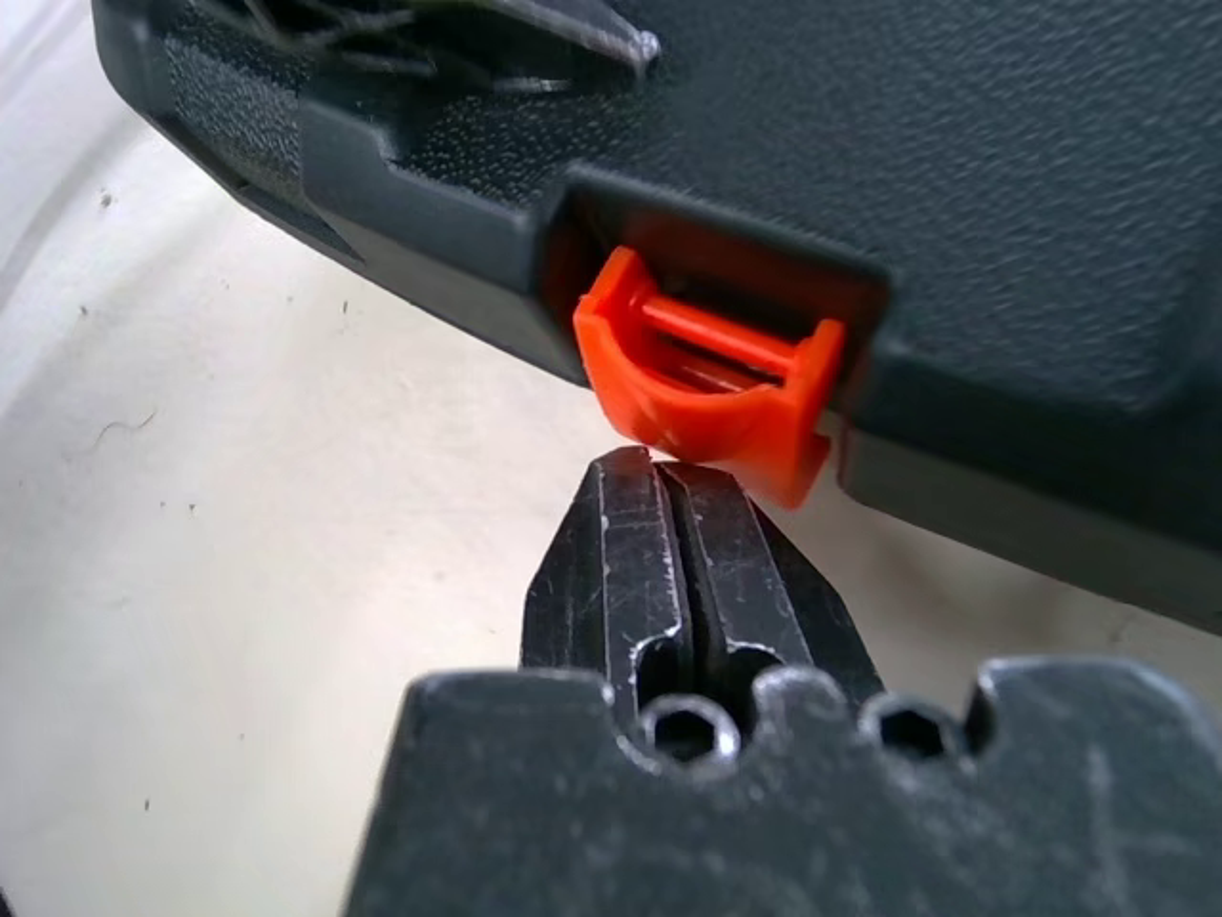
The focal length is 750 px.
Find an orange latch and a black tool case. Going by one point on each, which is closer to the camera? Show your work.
Orange latch: pixel (718, 392), depth ≈ 8.2 cm
Black tool case: pixel (982, 182), depth ≈ 6.2 cm
Depths: 6.2 < 8.2
Closer: black tool case
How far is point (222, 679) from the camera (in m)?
0.14
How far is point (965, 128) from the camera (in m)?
0.06
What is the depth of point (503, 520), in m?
0.14
